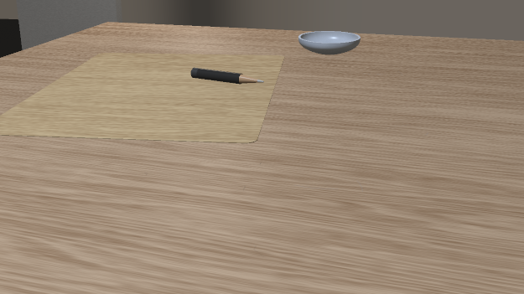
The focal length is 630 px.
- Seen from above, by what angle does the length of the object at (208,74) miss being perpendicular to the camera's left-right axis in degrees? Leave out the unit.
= 62
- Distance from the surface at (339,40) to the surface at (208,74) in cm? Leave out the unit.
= 26
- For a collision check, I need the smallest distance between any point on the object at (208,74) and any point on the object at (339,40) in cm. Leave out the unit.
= 16
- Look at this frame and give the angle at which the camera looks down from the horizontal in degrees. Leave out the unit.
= 21
